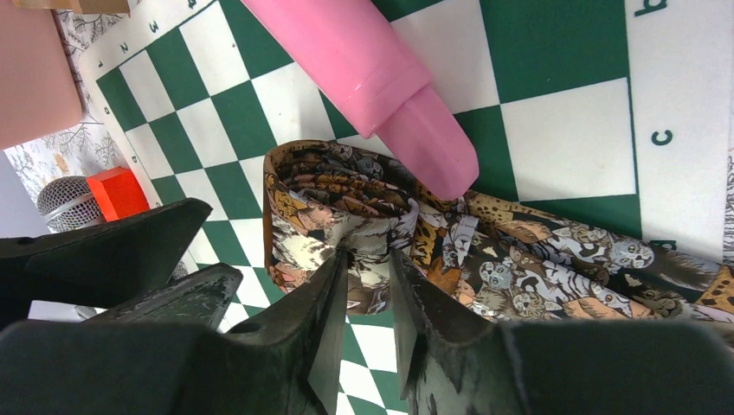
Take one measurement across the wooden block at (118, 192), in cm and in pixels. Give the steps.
Physical size ~ 3.3 cm
Endpoints: (97, 203), (138, 183)
Apparent size = sqrt((138 - 97)**2 + (203 - 183)**2) = 46 px
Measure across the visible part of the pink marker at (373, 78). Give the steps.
Physical size ~ 3.0 cm
Endpoints: (339, 109), (408, 47)
Apparent size = sqrt((408 - 339)**2 + (109 - 47)**2) = 93 px
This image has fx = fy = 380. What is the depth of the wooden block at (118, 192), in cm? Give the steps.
Distance = focal length * physical size / apparent size = 380 * 3.3 / 46 = 27.3 cm
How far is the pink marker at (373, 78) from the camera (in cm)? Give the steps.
Distance = focal length * physical size / apparent size = 380 * 3.0 / 93 = 12.3 cm
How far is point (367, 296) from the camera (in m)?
0.152
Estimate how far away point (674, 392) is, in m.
0.029
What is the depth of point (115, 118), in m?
0.262
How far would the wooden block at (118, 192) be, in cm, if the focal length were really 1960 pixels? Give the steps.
Distance = focal length * physical size / apparent size = 1960 * 3.3 / 46 = 140.6 cm
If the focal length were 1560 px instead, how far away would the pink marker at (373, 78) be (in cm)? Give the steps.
Distance = focal length * physical size / apparent size = 1560 * 3.0 / 93 = 50.3 cm
